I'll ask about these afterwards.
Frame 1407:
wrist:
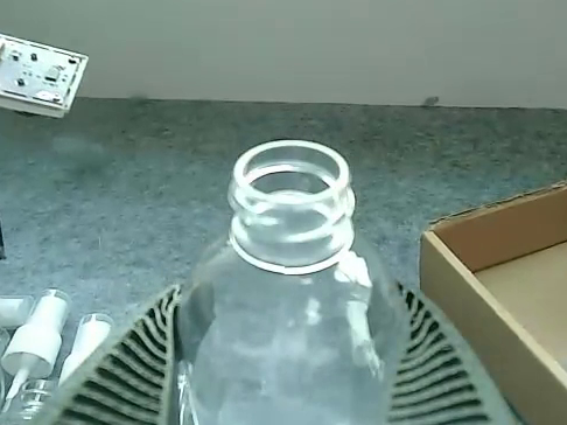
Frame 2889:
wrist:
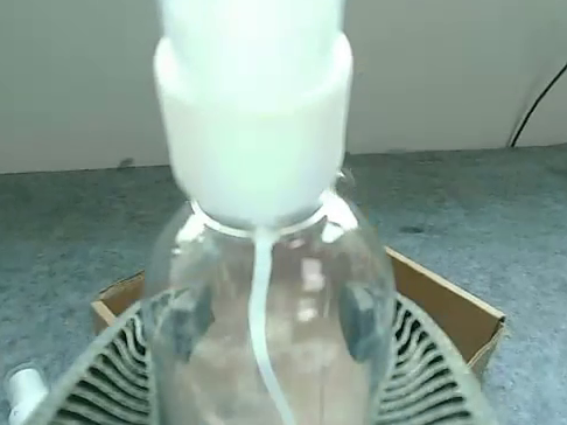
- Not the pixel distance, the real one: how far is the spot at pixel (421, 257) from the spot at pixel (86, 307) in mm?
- It's about 229 mm.
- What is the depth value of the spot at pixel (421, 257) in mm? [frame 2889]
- The depth is 385 mm.
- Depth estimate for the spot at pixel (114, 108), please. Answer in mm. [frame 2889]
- Close to 437 mm.
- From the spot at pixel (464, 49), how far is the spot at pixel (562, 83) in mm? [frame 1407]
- Just about 82 mm.
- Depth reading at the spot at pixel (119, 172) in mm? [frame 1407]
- Estimated at 404 mm.
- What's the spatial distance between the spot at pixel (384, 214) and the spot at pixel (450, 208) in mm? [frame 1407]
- Estimated: 42 mm.
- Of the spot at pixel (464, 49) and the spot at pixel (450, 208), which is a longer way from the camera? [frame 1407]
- The spot at pixel (464, 49) sits farther back.
